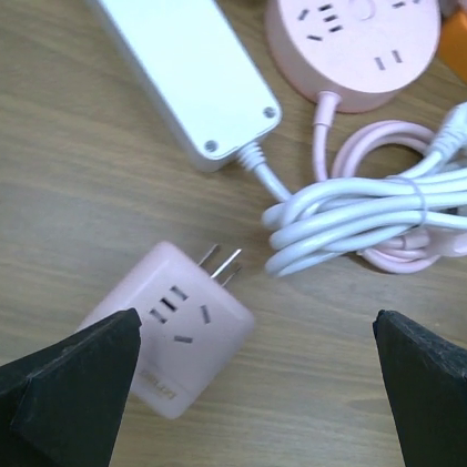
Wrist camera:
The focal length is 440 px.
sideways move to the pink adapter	1.4 inches left
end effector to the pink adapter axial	0.5 inches
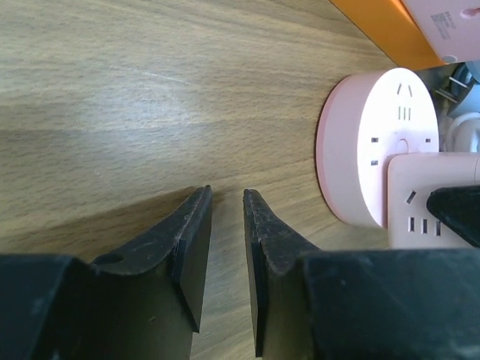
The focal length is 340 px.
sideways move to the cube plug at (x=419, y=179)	3.9 inches right
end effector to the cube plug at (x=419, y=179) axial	0.7 inches
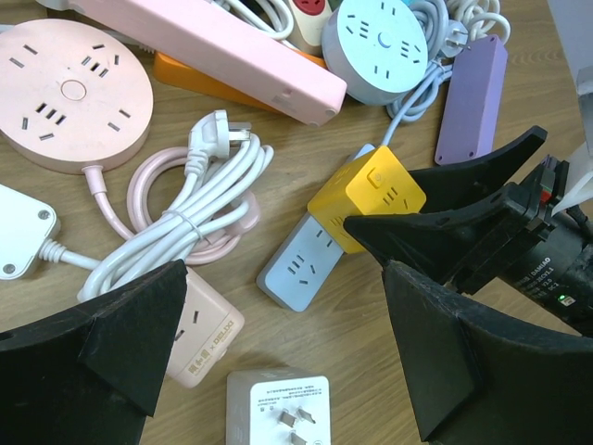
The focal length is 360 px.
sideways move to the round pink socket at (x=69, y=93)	5.7 inches left
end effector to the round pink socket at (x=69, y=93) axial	5.4 inches
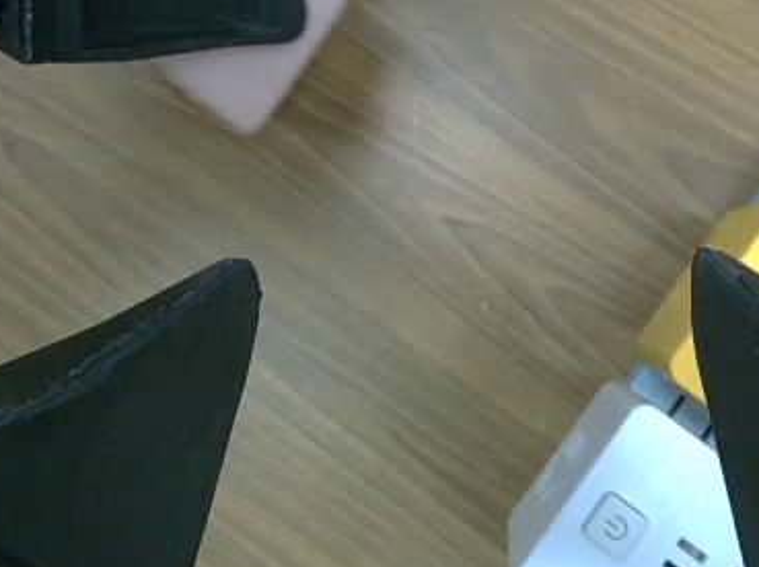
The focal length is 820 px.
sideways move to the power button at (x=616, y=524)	1.3 inches right
